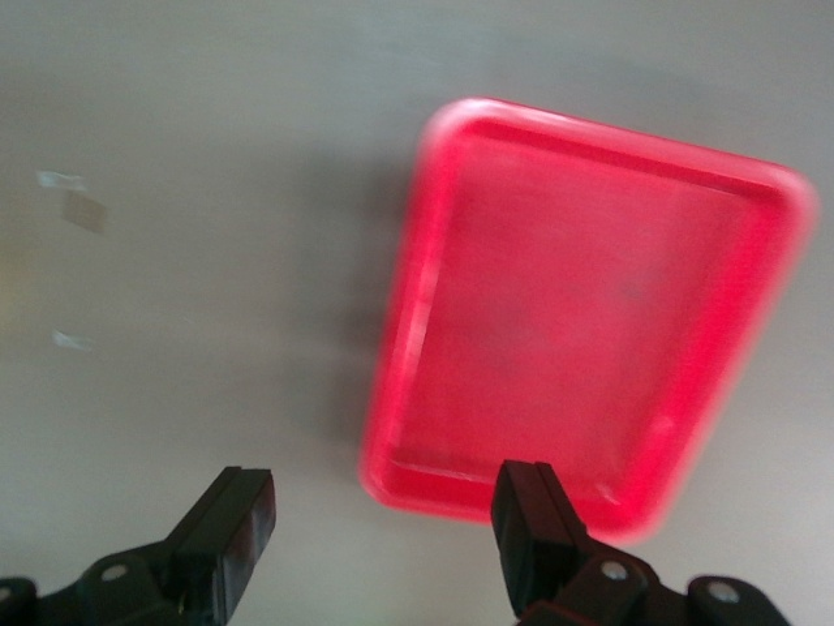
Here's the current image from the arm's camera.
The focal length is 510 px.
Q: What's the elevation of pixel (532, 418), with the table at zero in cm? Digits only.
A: 0.0
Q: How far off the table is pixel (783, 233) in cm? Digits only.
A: 3.0
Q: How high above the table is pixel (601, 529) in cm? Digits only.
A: 2.4
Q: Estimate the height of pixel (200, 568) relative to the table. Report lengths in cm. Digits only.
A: 28.8
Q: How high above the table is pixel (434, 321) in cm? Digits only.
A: 0.0
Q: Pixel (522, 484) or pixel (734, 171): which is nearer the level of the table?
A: pixel (734, 171)
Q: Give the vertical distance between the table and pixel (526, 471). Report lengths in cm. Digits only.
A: 24.7
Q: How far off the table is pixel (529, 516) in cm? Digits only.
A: 26.9
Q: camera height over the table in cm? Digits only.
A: 37.2
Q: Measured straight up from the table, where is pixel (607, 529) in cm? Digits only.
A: 2.4
